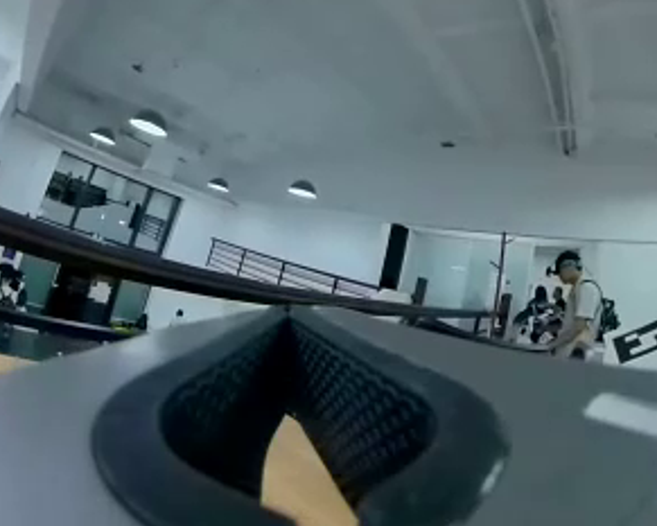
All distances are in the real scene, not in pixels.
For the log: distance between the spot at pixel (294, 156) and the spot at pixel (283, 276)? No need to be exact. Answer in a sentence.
It comes to 2.1 meters.

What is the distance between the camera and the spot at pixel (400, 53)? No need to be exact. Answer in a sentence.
The spot at pixel (400, 53) sits about 3.1 meters away.

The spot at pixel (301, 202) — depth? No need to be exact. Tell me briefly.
About 5.9 meters from the camera.

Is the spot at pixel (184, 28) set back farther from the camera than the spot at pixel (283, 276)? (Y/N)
N

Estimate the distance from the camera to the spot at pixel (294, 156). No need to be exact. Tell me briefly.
5.8 meters from the camera.

